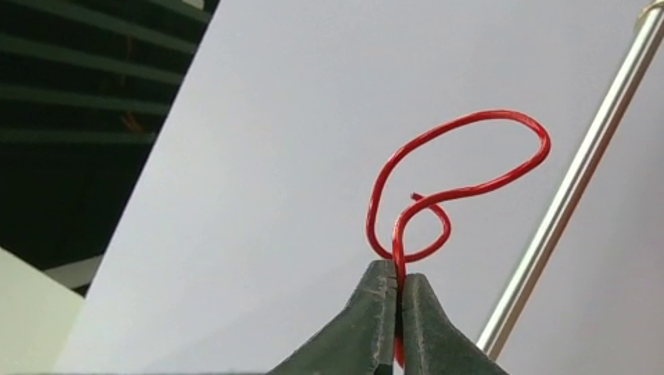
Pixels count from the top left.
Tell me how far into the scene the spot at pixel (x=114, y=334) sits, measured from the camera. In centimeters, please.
It's roughly 70.3 cm from the lens.
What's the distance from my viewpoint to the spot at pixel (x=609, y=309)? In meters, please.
Roughly 0.552 m from the viewpoint.
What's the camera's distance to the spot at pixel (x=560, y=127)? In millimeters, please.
558 mm from the camera.
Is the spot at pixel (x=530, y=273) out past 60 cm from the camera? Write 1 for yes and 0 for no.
0
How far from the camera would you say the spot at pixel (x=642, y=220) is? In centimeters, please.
Depth: 53.8 cm.
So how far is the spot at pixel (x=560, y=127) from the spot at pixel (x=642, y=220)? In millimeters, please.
Straight line: 118 mm.
